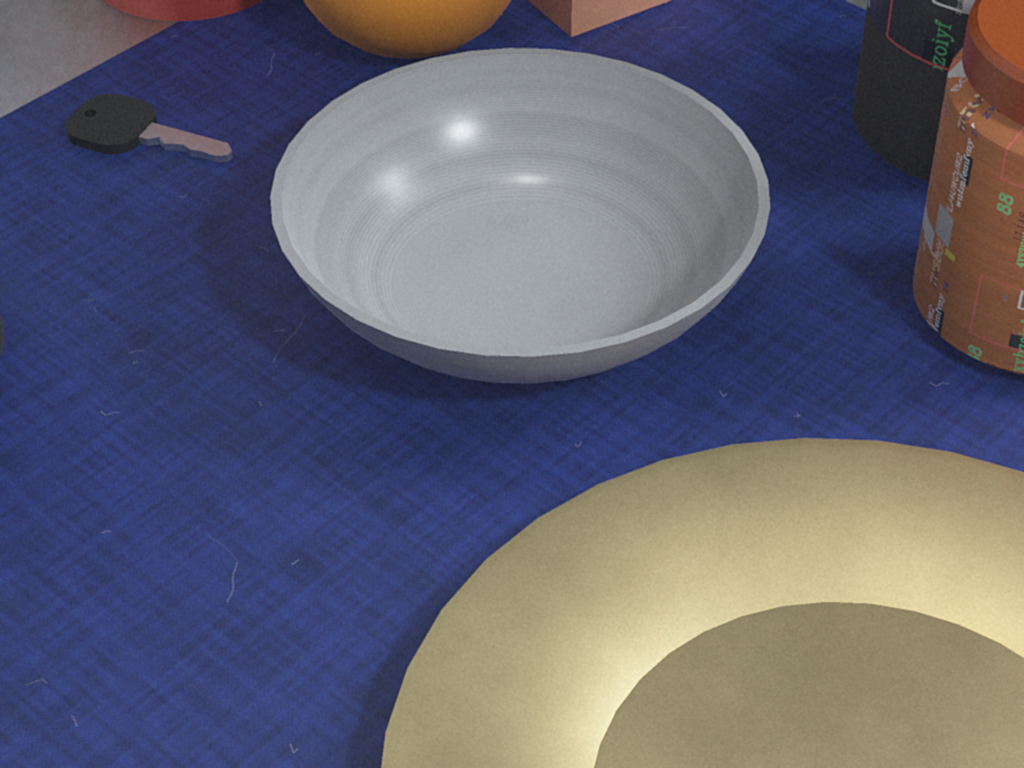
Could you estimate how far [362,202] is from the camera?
581mm

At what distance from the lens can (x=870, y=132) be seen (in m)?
0.620

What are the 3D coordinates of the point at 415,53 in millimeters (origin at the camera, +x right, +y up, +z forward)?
(-31, 105, 640)

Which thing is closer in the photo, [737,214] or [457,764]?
[457,764]

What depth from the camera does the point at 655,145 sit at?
589 millimetres

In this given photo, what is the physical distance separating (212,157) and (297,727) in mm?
219

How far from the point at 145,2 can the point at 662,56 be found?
0.174 meters

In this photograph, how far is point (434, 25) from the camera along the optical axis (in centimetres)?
62.6

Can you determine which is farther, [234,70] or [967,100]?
[234,70]

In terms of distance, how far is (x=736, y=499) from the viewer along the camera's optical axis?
1.633 ft

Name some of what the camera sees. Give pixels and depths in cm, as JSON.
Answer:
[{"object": "key", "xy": [134, 128], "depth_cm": 62.6}]

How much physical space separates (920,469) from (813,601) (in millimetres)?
47

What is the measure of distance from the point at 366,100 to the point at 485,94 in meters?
0.038

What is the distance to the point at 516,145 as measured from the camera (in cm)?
60.1

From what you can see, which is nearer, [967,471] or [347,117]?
[967,471]

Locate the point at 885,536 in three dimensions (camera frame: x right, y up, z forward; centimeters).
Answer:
(9.1, -3.7, 49.1)

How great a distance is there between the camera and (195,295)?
574mm

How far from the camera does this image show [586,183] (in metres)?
0.597
